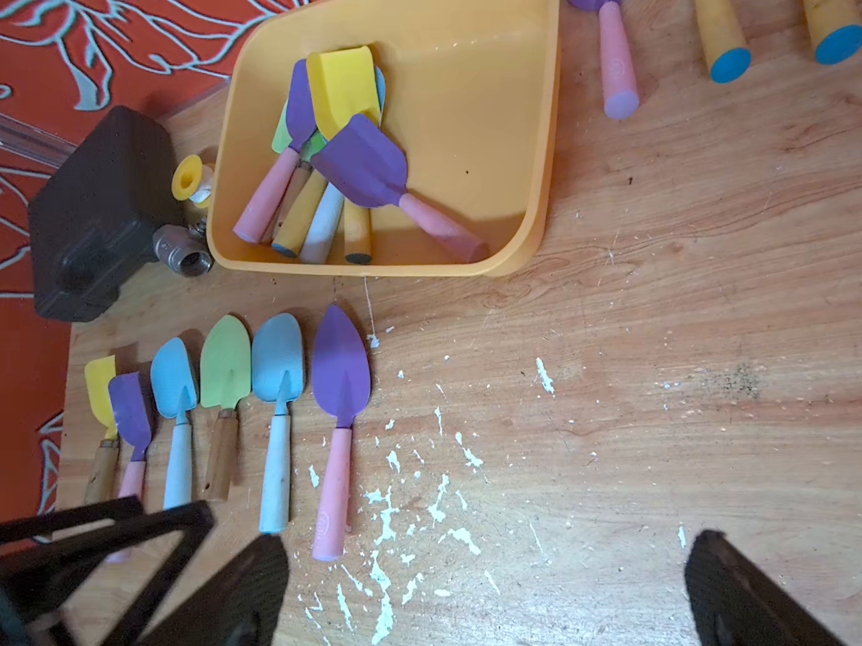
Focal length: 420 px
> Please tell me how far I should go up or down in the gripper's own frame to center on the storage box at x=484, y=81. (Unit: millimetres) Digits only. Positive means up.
+96
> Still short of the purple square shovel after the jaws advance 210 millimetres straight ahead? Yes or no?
yes
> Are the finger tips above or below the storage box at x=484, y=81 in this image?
below
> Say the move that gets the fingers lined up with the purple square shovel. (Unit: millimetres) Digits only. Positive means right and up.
-123, +25
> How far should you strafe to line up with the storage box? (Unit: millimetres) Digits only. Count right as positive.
-7
